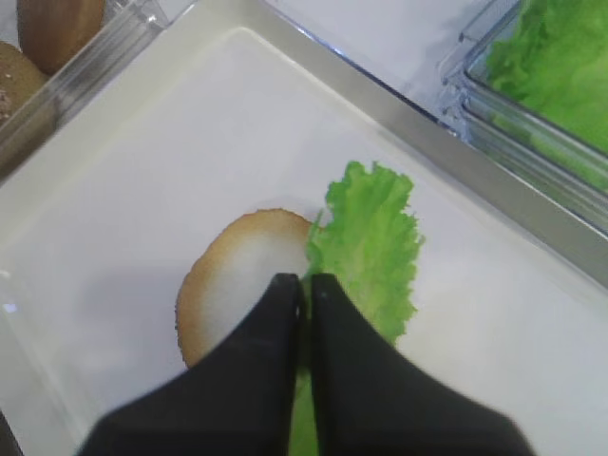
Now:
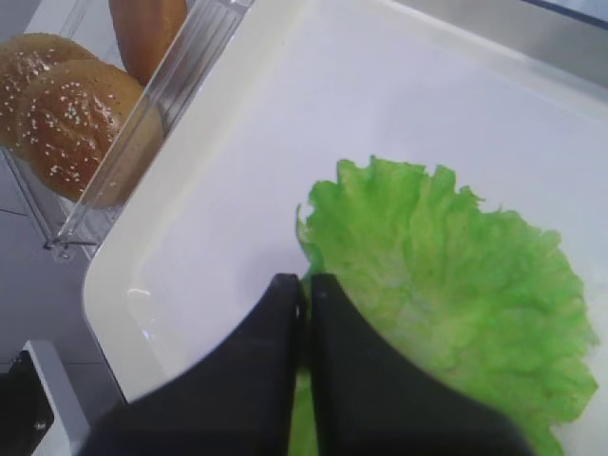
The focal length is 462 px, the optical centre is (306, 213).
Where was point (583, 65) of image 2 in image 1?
[411, 137]
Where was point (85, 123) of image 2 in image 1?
out of view
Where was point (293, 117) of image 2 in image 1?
[190, 131]
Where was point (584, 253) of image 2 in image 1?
hidden
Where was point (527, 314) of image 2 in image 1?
hidden
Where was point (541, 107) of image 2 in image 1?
[381, 162]
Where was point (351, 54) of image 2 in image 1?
[248, 90]
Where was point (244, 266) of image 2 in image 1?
[124, 256]
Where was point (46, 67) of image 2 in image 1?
out of view
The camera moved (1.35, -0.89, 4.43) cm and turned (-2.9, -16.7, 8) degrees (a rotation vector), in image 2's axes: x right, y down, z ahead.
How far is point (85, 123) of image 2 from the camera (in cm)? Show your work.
In image 1: out of view, so can't triangulate
Depth by eye ~ 28.4 cm
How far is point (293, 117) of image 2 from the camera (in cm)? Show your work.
In image 1: (190, 131)
Lens distortion: small
Without the rotation = (190, 131) rotated by (2.9, 16.7, -8) degrees = (315, 117)
Disparity in x = 315 - 293 = 22 px
Pixels from centre = 315 - 306 = 9 px
Depth = (focal length * move right - pixels from centre * move ahead) / disparity = (462 * 1.35 - 9 * 4.43) / 22 = (623.7 - 39.87) / 22 = 583.83 / 22 = 26.5 cm
